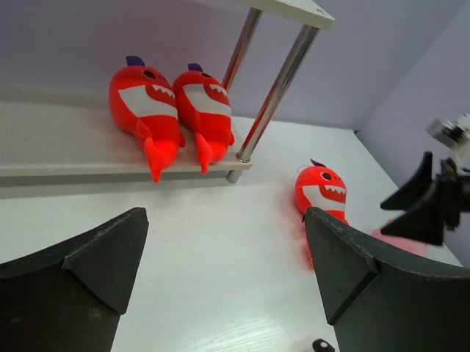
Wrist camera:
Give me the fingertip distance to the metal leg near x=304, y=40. 13.5 in away.
